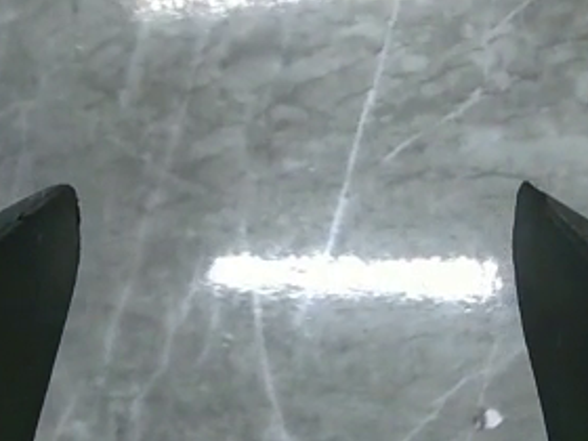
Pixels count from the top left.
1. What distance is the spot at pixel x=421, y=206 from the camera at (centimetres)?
31.0 centimetres.
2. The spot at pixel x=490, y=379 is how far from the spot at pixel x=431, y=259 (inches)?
1.9 inches.
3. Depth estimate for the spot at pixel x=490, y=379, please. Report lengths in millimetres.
311 millimetres.
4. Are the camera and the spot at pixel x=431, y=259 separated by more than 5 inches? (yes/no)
Yes.
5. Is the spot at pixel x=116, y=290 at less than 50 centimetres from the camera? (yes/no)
Yes.
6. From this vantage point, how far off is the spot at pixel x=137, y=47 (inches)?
13.7 inches.
